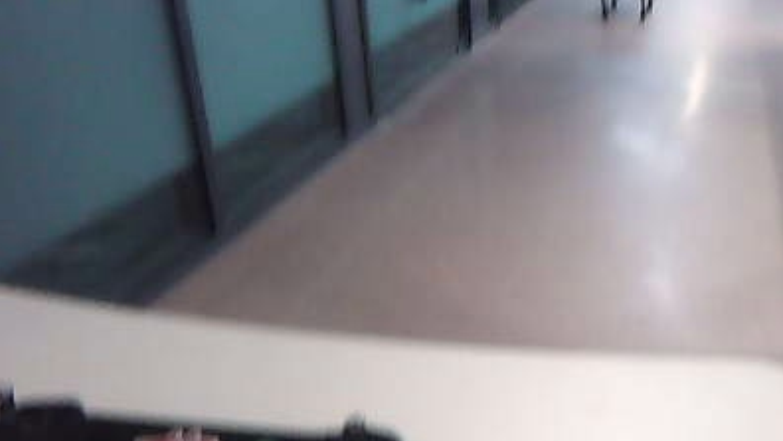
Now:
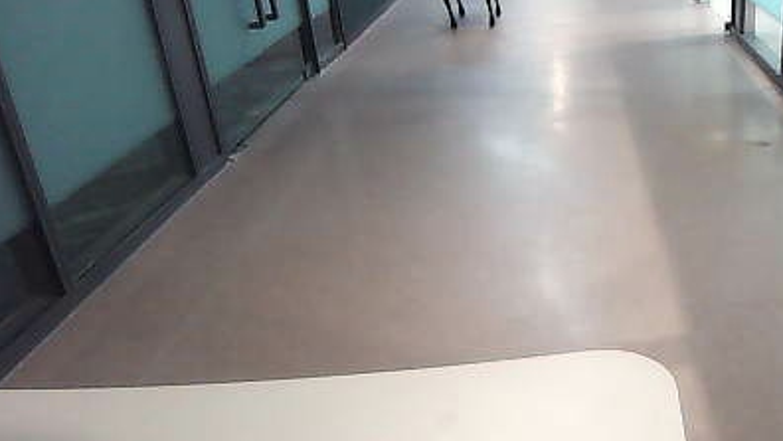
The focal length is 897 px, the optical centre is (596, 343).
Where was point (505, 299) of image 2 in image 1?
[625, 293]
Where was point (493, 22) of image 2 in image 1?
[644, 15]
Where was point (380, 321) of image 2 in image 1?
[503, 298]
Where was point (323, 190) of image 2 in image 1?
[462, 164]
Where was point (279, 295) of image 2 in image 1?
[410, 260]
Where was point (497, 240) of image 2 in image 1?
[624, 233]
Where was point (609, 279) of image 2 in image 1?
[732, 287]
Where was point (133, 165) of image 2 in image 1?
[292, 119]
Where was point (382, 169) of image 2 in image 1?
[520, 149]
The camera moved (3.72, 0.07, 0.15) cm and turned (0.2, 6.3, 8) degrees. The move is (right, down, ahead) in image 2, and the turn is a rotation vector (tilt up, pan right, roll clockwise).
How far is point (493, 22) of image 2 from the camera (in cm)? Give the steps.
In image 1: (644, 15)
Lens distortion: small
With the camera's turn undone = (644, 15) rotated by (-0.2, -6.3, -8) degrees = (500, 21)
Shift in x = 500 - 493 = 7 px, too small to triangulate
Depth by eye: about 562.3 cm
